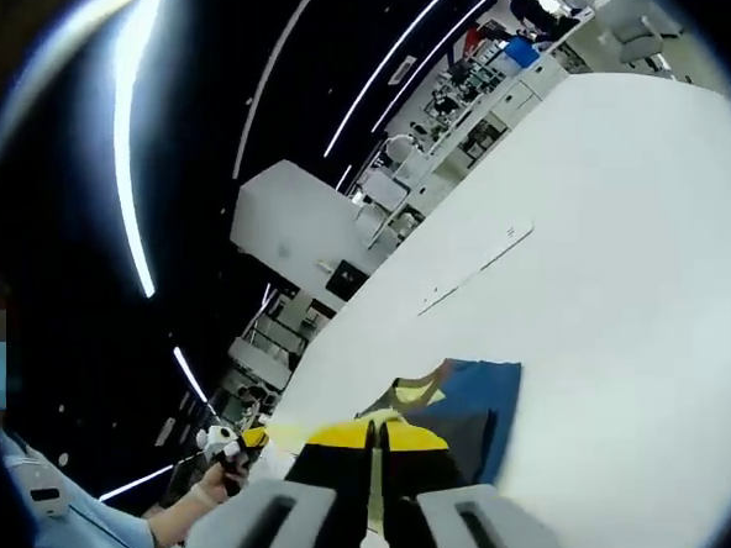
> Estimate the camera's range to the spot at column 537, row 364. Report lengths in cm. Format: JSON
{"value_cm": 19.8}
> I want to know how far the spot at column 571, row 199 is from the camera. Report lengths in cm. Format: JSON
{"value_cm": 27.6}
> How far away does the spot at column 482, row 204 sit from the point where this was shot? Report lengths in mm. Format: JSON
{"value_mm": 583}
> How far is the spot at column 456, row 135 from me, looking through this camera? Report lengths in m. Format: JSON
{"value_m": 2.172}
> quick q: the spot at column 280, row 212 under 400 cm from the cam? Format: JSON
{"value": true}
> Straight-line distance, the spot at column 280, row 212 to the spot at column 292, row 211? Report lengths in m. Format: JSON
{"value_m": 0.132}
